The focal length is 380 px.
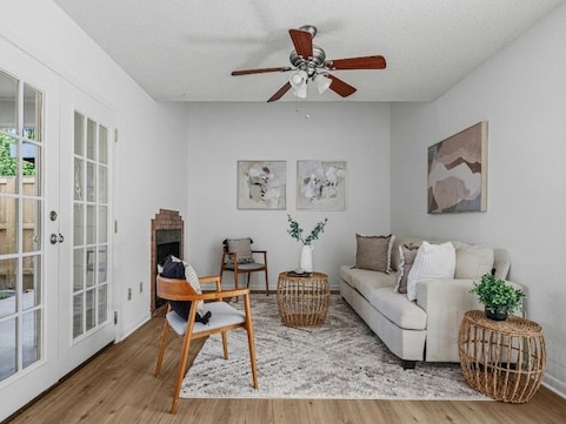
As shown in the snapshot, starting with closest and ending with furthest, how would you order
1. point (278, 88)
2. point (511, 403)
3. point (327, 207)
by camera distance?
point (511, 403) → point (278, 88) → point (327, 207)

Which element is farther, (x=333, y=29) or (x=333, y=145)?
(x=333, y=145)

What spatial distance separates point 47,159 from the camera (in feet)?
7.63

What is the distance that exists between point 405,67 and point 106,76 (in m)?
2.50

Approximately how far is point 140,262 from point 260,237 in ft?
7.28

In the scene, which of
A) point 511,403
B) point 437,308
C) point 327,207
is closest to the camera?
point 511,403

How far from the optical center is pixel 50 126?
7.73 feet

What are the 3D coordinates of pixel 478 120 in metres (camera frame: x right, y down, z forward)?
(1.73, -0.81, 3.31)

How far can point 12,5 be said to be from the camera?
200 centimetres

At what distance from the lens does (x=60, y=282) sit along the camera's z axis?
2459mm

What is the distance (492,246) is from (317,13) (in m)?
2.27

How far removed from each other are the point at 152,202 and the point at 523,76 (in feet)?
11.9

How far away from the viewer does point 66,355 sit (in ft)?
8.31

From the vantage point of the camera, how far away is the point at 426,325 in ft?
8.59

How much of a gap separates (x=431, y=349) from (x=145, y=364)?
2.07m

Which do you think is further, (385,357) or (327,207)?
(327,207)

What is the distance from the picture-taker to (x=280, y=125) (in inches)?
226

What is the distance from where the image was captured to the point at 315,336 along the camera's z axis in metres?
3.43

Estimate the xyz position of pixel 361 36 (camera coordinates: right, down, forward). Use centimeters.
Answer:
(57, -127, 273)

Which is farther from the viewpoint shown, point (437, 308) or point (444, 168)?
point (444, 168)

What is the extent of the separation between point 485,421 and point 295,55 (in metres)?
2.54

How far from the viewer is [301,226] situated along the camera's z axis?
225 inches

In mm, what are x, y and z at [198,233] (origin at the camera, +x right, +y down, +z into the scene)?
(-1293, 323, 5763)
